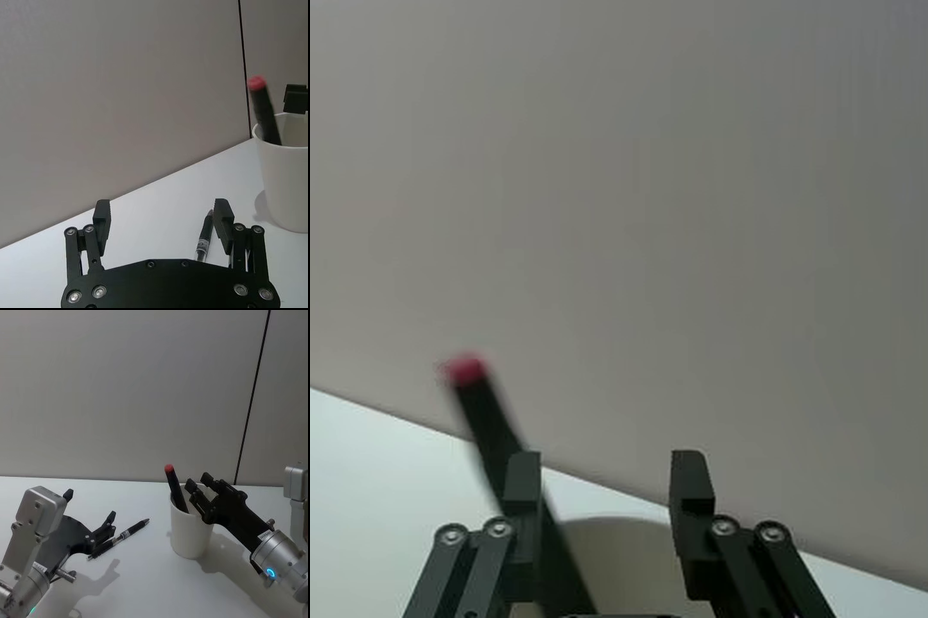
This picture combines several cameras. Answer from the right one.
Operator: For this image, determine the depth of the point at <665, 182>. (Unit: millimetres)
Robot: 369 mm.
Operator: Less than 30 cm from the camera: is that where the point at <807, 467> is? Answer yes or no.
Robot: No.
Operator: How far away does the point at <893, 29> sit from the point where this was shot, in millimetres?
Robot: 285 mm.
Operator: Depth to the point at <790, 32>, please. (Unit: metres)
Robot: 0.309 m.
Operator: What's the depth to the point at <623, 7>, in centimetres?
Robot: 35.5 cm.
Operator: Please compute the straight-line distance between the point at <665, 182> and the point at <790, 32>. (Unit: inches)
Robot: 3.8 in.
